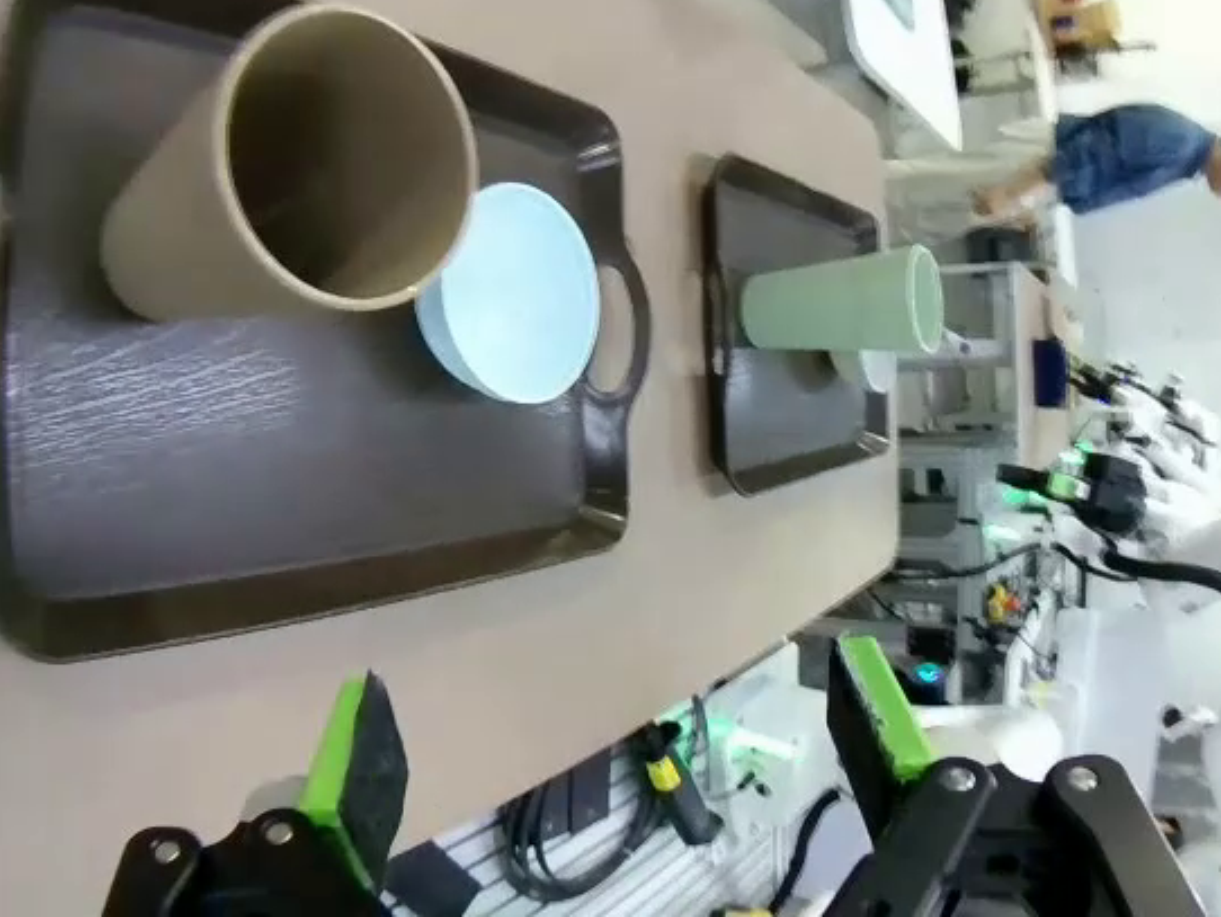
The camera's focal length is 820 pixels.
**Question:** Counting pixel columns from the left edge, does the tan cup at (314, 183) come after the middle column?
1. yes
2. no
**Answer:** 2

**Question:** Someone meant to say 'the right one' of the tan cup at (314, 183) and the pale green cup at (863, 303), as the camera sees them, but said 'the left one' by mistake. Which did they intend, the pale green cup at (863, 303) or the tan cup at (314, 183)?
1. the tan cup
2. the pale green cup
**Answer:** 2

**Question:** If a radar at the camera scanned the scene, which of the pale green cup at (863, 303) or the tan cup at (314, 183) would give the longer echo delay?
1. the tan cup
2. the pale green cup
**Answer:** 2

